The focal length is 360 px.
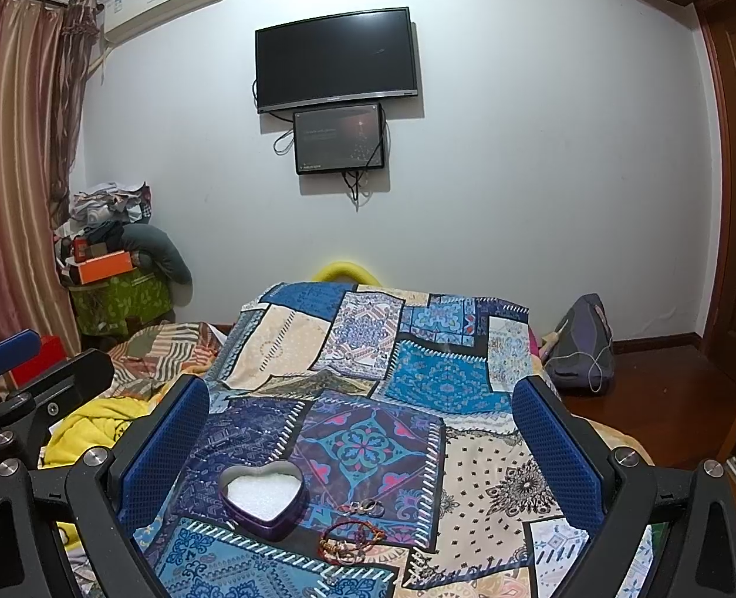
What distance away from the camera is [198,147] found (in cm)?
161.5

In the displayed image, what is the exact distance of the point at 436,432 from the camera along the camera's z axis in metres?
0.480

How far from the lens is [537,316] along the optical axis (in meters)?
1.666

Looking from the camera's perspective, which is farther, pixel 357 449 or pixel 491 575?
pixel 357 449

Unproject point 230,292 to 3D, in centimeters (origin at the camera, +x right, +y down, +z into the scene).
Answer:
(-73.5, -2.9, 184.6)

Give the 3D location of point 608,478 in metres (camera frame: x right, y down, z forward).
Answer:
(0.060, 0.046, 0.068)

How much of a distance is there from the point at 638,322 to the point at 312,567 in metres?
2.030

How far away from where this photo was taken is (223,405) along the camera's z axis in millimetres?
569

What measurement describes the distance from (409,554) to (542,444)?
302 millimetres

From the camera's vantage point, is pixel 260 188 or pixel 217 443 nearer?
pixel 217 443

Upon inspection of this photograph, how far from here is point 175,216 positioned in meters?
1.747

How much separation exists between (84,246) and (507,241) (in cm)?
205.8

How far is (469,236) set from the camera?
1.589 metres

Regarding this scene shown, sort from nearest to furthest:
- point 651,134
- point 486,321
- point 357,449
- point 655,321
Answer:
point 357,449
point 486,321
point 651,134
point 655,321

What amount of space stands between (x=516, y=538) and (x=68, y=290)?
6.950ft

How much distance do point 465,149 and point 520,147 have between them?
26.0 cm

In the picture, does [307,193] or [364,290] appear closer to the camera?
[364,290]

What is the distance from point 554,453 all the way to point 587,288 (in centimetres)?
182.0

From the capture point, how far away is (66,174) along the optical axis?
1.585m

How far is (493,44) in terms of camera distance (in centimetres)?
127.7

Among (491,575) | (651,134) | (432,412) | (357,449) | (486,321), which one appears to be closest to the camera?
(491,575)

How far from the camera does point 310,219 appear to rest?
5.470 ft

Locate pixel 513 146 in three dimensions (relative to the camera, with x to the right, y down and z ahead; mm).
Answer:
(658, -671, 1425)
